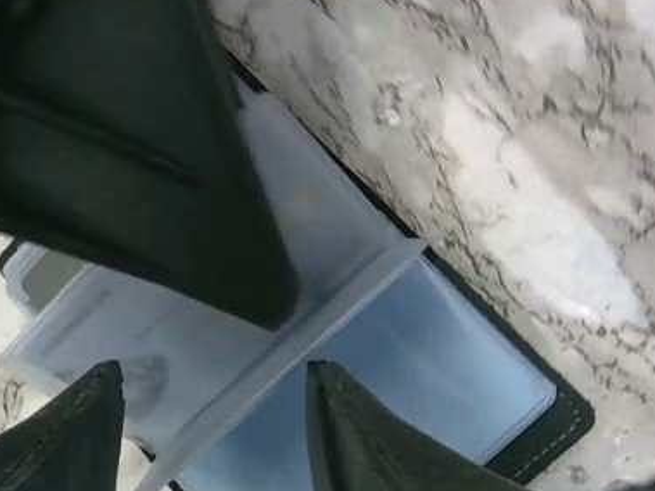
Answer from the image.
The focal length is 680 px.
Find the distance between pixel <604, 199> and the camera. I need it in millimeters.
187 mm.
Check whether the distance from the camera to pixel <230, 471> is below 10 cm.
Nope.
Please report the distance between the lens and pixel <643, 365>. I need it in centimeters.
18.2 cm.
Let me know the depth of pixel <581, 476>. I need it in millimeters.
181 mm.
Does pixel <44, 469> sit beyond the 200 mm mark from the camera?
Nope.
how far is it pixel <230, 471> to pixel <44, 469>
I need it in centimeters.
11.1 cm.
